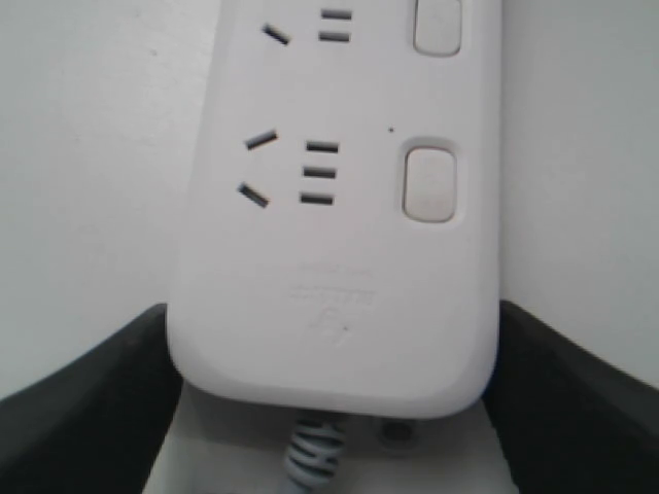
Query: Avoiding the power strip: gripper up or down in frame?
Result: Down.
Query: Considering only straight-line distance, is the switch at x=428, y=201 within 30 mm of the gripper's fingertips? (yes/no)
Result: No.
